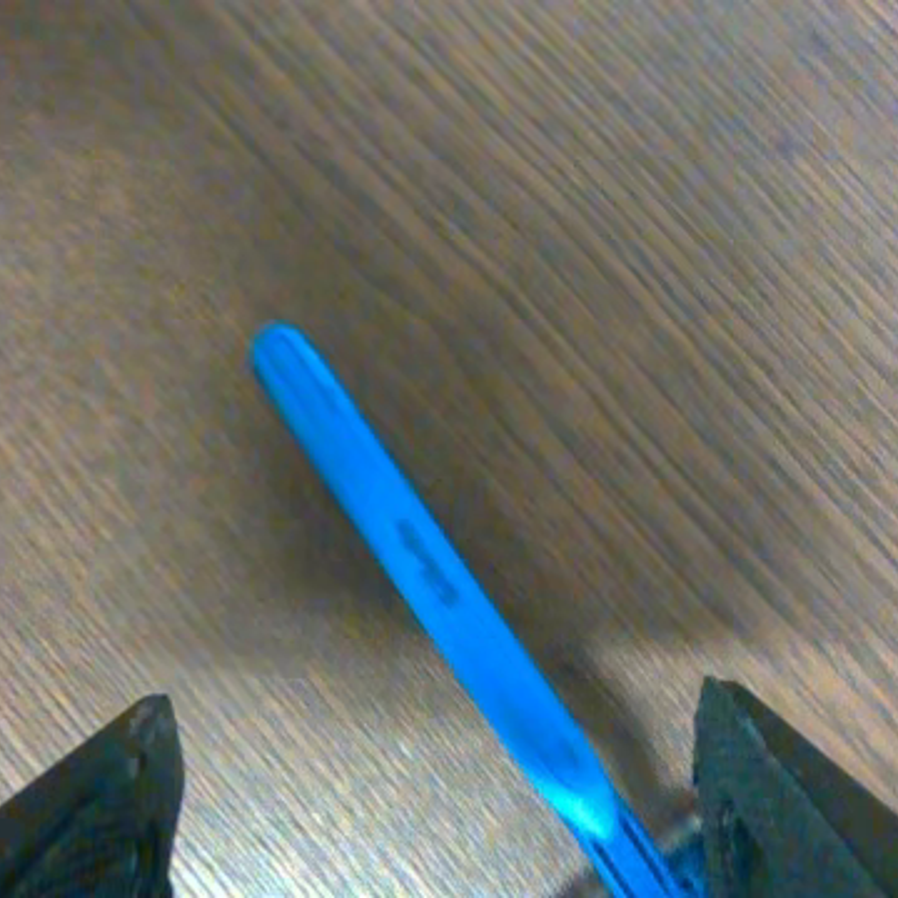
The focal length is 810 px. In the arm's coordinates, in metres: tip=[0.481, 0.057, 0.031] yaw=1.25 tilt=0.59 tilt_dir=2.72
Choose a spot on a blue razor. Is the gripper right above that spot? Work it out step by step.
Blue razor: at (495, 669)
Where the gripper would land: (390, 697)
Gap right in the picture ~ 0.014 m
Gap up in the picture ~ 0.006 m
Picture right, in the arm's axes = (cos(yaw), sin(yaw)) = (cos(1.25), sin(1.25)) = (0.315, 0.949)
Picture up, in the arm's axes = (-sin(yaw), cos(yaw)) = (-0.949, 0.315)
Move = gap right * picture right + gap up * picture up = 0.014 * (0.315, 0.949) + 0.006 * (-0.949, 0.315) = (-0.001, 0.015) m
Target = tip + move = (0.481, 0.057) + (-0.001, 0.015) = (0.480, 0.072) m
Distance to move = sqrt((-0.001)**2 + 0.015**2) = 0.015 m
Lined up (within 0.02 m)? 0.015 < 0.02, so yes
